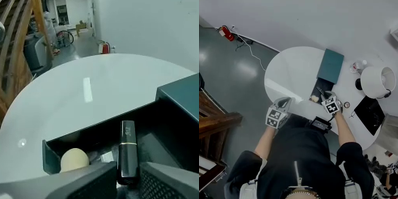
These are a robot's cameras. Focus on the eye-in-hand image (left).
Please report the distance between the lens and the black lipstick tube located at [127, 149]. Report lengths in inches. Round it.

5 in.

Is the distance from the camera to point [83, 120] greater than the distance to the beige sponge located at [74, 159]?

Yes.

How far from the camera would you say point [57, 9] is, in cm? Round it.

434 cm.

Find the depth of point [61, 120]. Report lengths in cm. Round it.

25 cm.

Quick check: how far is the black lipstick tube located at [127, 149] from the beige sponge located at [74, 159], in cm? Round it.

6 cm.

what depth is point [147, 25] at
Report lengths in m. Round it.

0.60 m.

